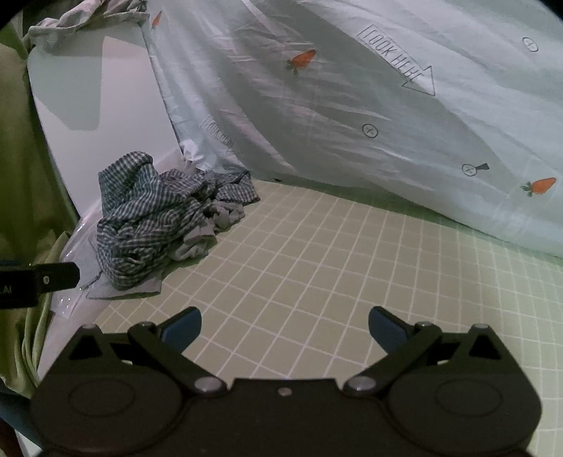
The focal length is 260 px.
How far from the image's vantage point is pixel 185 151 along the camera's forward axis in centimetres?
73.5

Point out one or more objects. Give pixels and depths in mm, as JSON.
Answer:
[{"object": "pale quilt", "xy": [405, 115], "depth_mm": 362}, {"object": "green checked sheet", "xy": [317, 266], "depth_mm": 404}]

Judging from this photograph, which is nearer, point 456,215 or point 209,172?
point 456,215

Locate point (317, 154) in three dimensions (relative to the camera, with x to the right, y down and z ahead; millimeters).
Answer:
(66, -185, 527)

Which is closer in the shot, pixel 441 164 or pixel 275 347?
pixel 275 347

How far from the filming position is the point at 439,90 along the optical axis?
29.2 cm

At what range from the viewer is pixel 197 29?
44.0 cm

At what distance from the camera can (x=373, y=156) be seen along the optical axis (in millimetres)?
460

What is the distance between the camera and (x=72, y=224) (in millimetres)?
499

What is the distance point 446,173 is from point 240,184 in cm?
49.1

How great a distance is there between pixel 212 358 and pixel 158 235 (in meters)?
0.23

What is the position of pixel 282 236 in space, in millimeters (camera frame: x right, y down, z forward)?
(-8, -11, 476)

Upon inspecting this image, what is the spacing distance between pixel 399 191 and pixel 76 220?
29.98 inches

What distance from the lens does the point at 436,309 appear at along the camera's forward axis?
30.8cm

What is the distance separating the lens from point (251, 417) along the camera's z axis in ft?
0.14

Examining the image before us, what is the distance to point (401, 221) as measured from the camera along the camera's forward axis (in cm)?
47.3

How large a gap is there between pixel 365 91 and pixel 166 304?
47.2 centimetres

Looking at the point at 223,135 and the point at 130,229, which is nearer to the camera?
the point at 130,229
